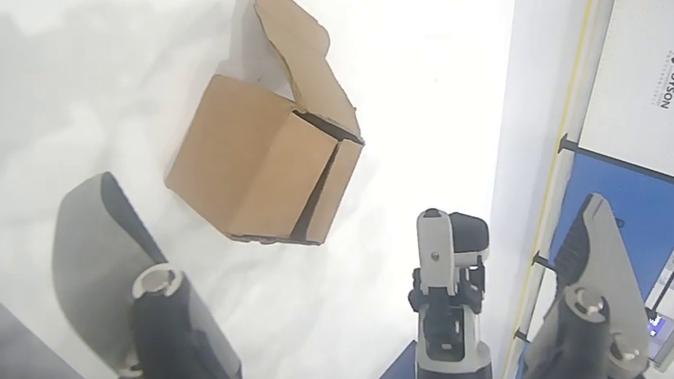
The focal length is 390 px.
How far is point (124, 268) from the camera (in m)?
0.085
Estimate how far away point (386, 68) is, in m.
0.387
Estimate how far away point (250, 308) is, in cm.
36.5
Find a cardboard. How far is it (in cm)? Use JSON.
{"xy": [265, 164], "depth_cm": 21.5}
